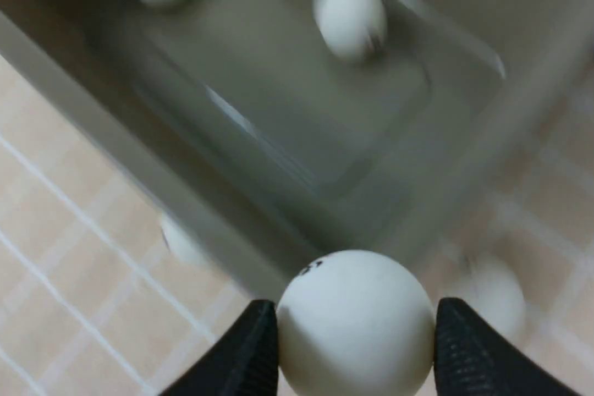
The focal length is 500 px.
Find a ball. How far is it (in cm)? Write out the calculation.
Location: (352, 20)
Edge pixels: (319, 31), (386, 31)
Apparent size = 386 - 319 = 67 px
True size ≈ 4.1 cm
Distance = focal length × true size / apparent size = 500 × 4.1 / 67 = 30.6 cm
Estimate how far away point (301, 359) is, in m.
0.106
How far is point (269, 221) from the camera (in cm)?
27.7
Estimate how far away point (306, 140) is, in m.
0.295
